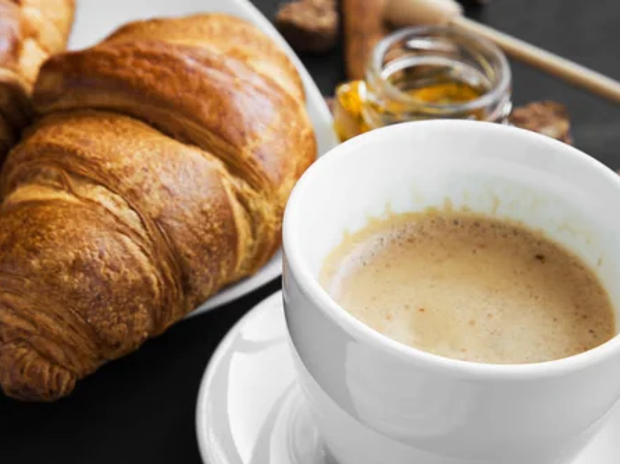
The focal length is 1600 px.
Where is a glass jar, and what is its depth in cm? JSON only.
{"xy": [426, 82], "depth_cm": 53.0}
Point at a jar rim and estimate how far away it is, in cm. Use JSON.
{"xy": [446, 32], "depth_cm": 52.1}
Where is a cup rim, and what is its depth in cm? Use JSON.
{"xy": [446, 361], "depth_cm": 34.9}
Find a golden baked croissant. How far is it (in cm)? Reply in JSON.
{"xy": [138, 192], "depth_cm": 43.0}
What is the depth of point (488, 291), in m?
0.398
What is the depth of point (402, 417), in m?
0.363
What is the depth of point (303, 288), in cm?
36.1
